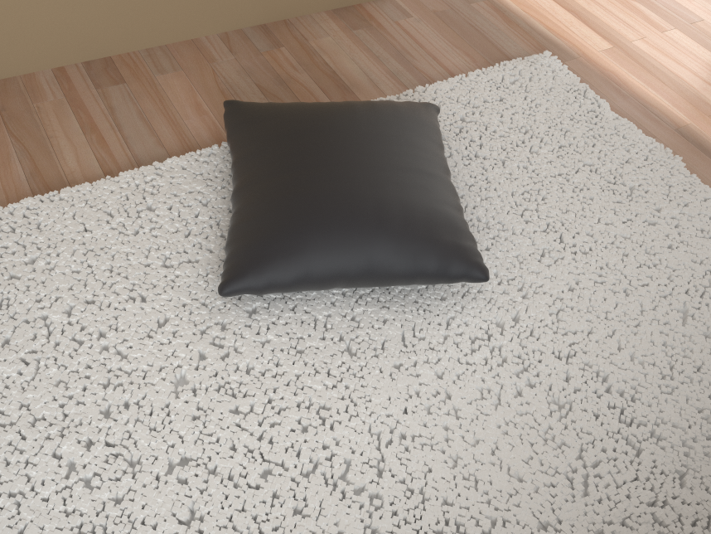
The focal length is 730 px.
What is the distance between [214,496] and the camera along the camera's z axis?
4.37 ft

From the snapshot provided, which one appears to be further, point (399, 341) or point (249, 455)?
point (399, 341)

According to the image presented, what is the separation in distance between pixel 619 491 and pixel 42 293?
1.20 meters

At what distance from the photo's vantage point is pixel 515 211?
1880 mm

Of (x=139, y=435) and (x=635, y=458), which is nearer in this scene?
(x=139, y=435)

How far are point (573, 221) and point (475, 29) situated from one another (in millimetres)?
930

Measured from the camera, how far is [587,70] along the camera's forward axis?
2.40 meters

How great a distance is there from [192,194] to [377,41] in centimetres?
94

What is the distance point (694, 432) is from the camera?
1.55 m

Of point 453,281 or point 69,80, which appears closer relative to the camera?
point 453,281

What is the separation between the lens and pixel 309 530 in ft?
4.35

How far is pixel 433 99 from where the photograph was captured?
2.14 metres

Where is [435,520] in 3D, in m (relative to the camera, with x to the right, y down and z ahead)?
(0.14, 0.44, 1.37)

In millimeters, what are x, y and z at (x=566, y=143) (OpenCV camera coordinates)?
(609, -356, 2083)

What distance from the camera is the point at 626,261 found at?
1826mm

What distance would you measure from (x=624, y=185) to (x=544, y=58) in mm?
586

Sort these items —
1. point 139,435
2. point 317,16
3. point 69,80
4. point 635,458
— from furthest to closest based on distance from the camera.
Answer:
point 317,16 → point 69,80 → point 635,458 → point 139,435

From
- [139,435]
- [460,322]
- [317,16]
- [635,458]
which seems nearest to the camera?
[139,435]

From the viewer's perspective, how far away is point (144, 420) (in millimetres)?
1401

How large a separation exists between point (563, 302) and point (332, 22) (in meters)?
1.24

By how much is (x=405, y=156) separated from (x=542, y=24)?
120 centimetres

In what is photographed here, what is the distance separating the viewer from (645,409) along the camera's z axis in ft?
5.15

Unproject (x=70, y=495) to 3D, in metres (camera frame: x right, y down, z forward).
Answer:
(-0.48, 0.38, 1.31)
